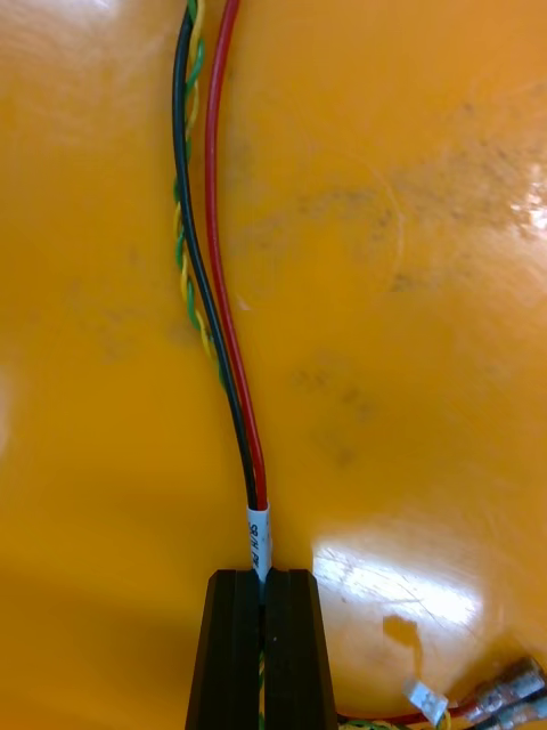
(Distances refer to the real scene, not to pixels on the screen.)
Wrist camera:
Input: From the spot at pixel (411,626), how far is the spot at pixel (103,374)? Answer in a sentence.
Output: The distance is about 92 millimeters.
Input: From the spot at pixel (105,673), how far is the spot at pixel (267,132)? Answer in a sentence.
Output: The distance is about 127 millimeters.
Input: From the spot at pixel (304,354), how far is the spot at pixel (83,653)? Answer in a sentence.
Output: The distance is about 92 millimeters.
Input: Depth estimate for the spot at pixel (83,653), please. Answer in a sentence.
Output: That's 108 millimeters.
Input: Are the camera and the spot at pixel (304,354) separated by more than 200 millimeters?
Output: no
Input: distance from camera to the spot at pixel (267,132)? Answer in a sentence.
Output: I'd say 73 millimeters.
